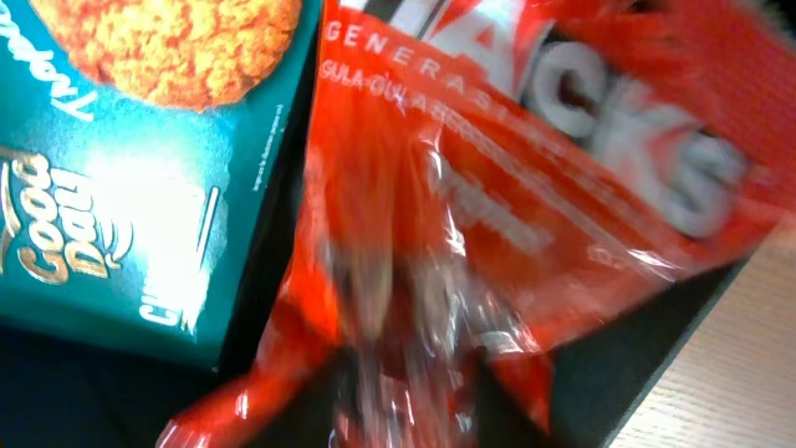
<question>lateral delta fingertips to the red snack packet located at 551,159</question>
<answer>30 millimetres right</answer>
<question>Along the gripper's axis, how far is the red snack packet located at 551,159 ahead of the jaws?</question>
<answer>6 millimetres</answer>
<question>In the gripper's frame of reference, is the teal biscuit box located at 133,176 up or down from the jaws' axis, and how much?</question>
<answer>37 millimetres up</answer>
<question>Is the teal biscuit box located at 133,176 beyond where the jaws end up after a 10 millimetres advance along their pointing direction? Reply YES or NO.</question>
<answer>YES</answer>
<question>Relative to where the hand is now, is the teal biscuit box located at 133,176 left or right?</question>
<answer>Left</answer>
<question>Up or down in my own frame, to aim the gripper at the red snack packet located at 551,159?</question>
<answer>Up</answer>
